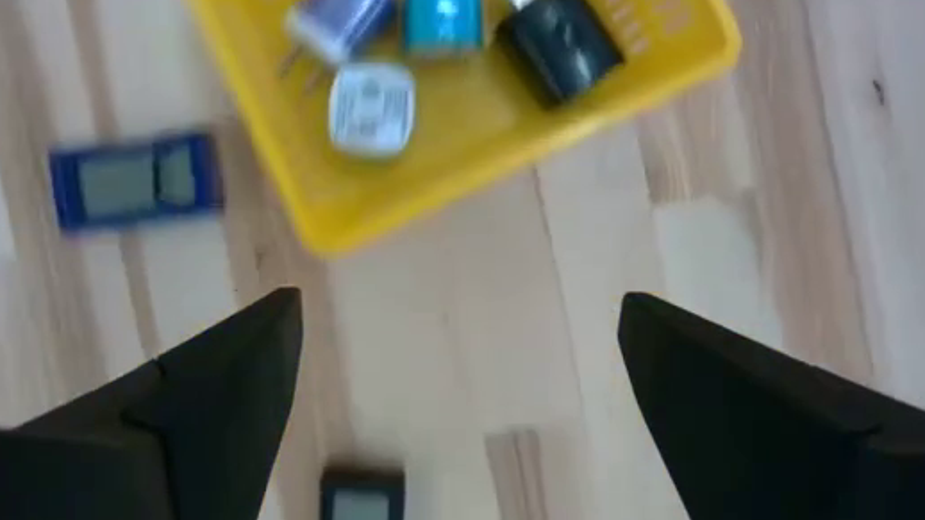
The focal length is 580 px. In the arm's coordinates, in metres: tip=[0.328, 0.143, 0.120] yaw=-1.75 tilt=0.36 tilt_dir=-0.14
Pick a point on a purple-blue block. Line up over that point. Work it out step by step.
Purple-blue block: at (343, 8)
Going straight down, the gripper lands at: (439, 260)
Offset right in the picture ≈ -0.035 m
Offset up in the picture ≈ 0.094 m
Picture right, in the arm's axes = (cos(yaw), sin(yaw)) = (cos(-1.75), sin(-1.75)) = (-0.178, -0.984)
Picture up, in the arm's axes = (-sin(yaw), cos(yaw)) = (0.984, -0.178)
Move = offset right · picture right + offset up · picture up = -0.035 · (-0.178, -0.984) + 0.094 · (0.984, -0.178) = (0.099, 0.018) m
Goal = tip + move = (0.328, 0.143) + (0.099, 0.018) = (0.427, 0.161) m
Length of the move = √(0.099² + 0.018²) = 0.101 m
Lined up before moving (within 0.02 m)? 0.101 ≥ 0.02, so no
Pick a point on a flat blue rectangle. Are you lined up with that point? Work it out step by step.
Flat blue rectangle: at (138, 176)
Going straight down, the gripper lands at: (439, 260)
Offset right in the picture ≈ -0.122 m
Offset up in the picture ≈ 0.035 m
Picture right, in the arm's axes = (cos(yaw), sin(yaw)) = (cos(-1.75), sin(-1.75)) = (-0.178, -0.984)
Picture up, in the arm's axes = (-sin(yaw), cos(yaw)) = (0.984, -0.178)
Move = offset right · picture right + offset up · picture up = -0.122 · (-0.178, -0.984) + 0.035 · (0.984, -0.178) = (0.056, 0.114) m
Goal = tip + move = (0.328, 0.143) + (0.056, 0.114) = (0.384, 0.257) m
Length of the move = √(0.056² + 0.114²) = 0.127 m
Lined up (within 0.02 m)? 0.127 ≥ 0.02, so no
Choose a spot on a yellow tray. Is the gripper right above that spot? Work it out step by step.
Yellow tray: at (454, 120)
Going straight down, the gripper lands at: (439, 260)
Offset right in the picture ≈ 0.006 m
Offset up in the picture ≈ 0.058 m
Picture right, in the arm's axes = (cos(yaw), sin(yaw)) = (cos(-1.75), sin(-1.75)) = (-0.178, -0.984)
Picture up, in the arm's axes = (-sin(yaw), cos(yaw)) = (0.984, -0.178)
Move = offset right · picture right + offset up · picture up = 0.006 · (-0.178, -0.984) + 0.058 · (0.984, -0.178) = (0.056, -0.016) m
Goal = tip + move = (0.328, 0.143) + (0.056, -0.016) = (0.384, 0.127) m
Length of the move = √(0.056² + (-0.016)²) = 0.058 m
Lined up (within 0.02 m)? 0.058 ≥ 0.02, so no
